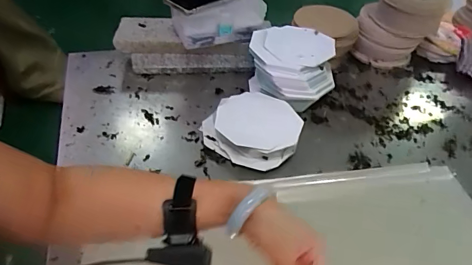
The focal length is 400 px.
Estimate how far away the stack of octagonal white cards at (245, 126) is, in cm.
73.7
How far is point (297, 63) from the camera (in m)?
0.76
